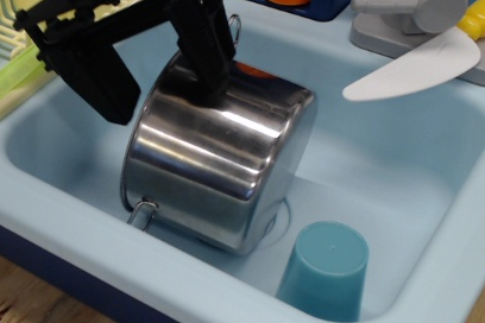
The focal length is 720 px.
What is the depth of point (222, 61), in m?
0.313
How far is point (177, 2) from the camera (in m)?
0.295
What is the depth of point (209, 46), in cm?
30.7
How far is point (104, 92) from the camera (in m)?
0.342
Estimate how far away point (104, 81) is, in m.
0.344
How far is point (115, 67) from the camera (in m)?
0.355
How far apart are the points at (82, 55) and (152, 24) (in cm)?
3.6
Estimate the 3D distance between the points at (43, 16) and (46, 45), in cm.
1.5
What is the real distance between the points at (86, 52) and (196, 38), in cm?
5.8
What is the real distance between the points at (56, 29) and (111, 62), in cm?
3.4
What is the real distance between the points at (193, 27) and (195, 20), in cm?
0.4
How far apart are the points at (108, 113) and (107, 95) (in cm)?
1.0
